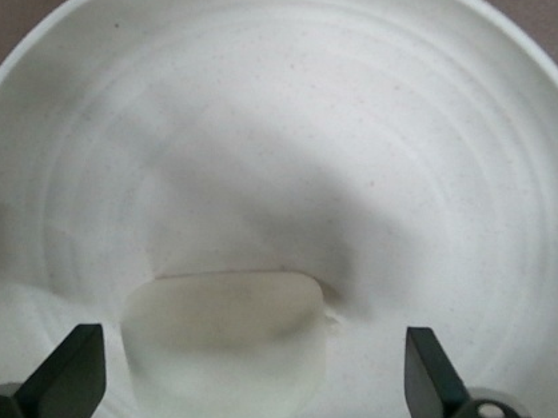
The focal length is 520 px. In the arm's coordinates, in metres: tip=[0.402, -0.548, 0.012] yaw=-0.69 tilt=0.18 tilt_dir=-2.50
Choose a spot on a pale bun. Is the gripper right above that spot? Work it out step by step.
Pale bun: pixel (227, 350)
Where the gripper would land: (254, 357)
Offset right in the image: about -0.007 m
Offset up in the image: about 0.007 m
Image right, in the arm's axes = (cos(yaw), sin(yaw)) = (cos(-0.69), sin(-0.69)) = (0.771, -0.637)
Image up, in the arm's axes = (-sin(yaw), cos(yaw)) = (0.637, 0.771)
Move = offset right * image right + offset up * image up = -0.007 * (0.771, -0.637) + 0.007 * (0.637, 0.771) = (-0.001, 0.010) m
Target = tip + move = (0.402, -0.548) + (-0.001, 0.010) = (0.401, -0.538) m
Length of the move = sqrt((-0.001)^2 + 0.010^2) = 0.010 m
Lined up (within 0.02 m)? 0.010 < 0.02, so yes
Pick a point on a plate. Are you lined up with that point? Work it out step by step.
Plate: pixel (295, 90)
Where the gripper would land: (254, 357)
Offset right in the image: about 0.014 m
Offset up in the image: about 0.083 m
Image right, in the arm's axes = (cos(yaw), sin(yaw)) = (cos(-0.69), sin(-0.69)) = (0.771, -0.637)
Image up, in the arm's axes = (-sin(yaw), cos(yaw)) = (0.637, 0.771)
Move = offset right * image right + offset up * image up = 0.014 * (0.771, -0.637) + 0.083 * (0.637, 0.771) = (0.064, 0.055) m
Target = tip + move = (0.402, -0.548) + (0.064, 0.055) = (0.466, -0.493) m
Length of the move = sqrt(0.064^2 + 0.055^2) = 0.084 m
Lined up (within 0.02 m)? 0.084 >= 0.02, so no
